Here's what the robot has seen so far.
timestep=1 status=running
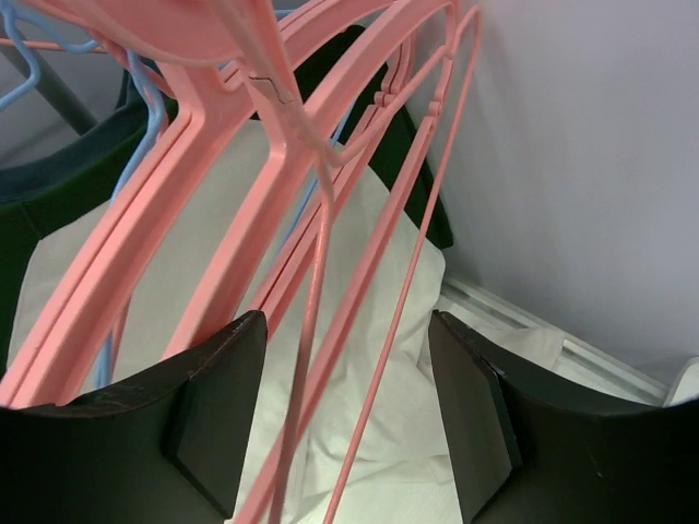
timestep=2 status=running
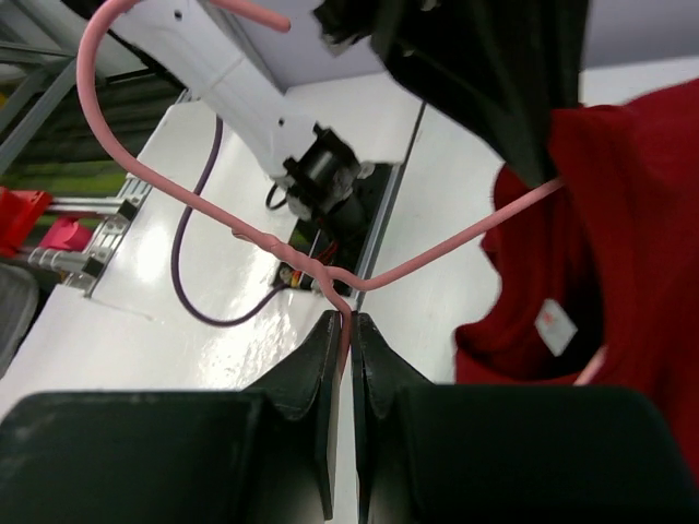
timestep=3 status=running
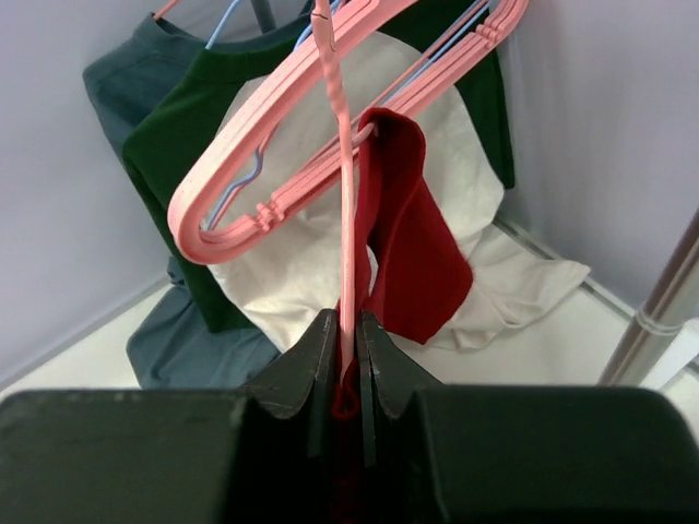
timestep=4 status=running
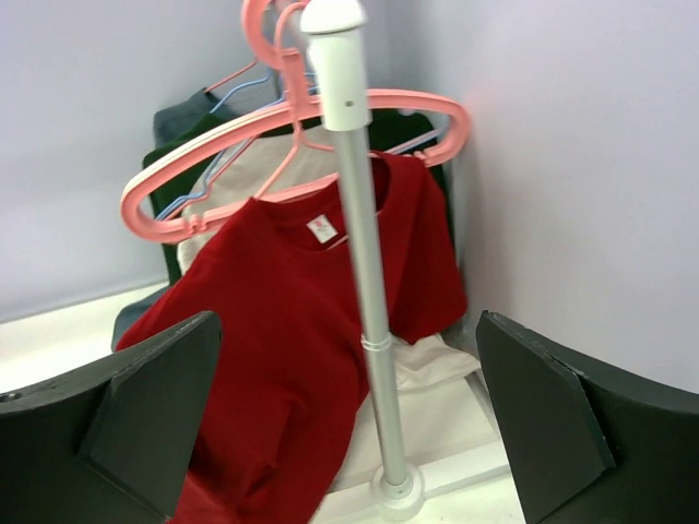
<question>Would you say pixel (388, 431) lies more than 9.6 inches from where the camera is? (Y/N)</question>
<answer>Y</answer>
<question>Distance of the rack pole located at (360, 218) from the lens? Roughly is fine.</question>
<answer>Around 10 inches</answer>
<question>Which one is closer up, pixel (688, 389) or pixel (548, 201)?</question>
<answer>Pixel (688, 389)</answer>
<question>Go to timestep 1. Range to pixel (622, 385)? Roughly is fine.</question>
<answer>Around 17 inches</answer>
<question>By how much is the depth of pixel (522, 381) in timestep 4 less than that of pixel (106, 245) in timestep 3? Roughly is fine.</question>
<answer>20 inches</answer>
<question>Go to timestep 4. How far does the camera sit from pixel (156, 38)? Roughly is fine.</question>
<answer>Around 25 inches</answer>
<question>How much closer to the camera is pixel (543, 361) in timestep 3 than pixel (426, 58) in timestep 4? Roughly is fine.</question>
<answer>4 inches</answer>
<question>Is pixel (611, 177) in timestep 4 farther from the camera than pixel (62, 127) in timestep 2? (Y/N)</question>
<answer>N</answer>
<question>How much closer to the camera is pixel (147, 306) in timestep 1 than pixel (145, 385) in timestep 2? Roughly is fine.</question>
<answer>10 inches</answer>
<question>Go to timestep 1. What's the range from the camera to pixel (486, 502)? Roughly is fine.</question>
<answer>Around 3 inches</answer>
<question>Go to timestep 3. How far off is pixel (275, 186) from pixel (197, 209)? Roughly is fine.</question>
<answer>Around 8 inches</answer>
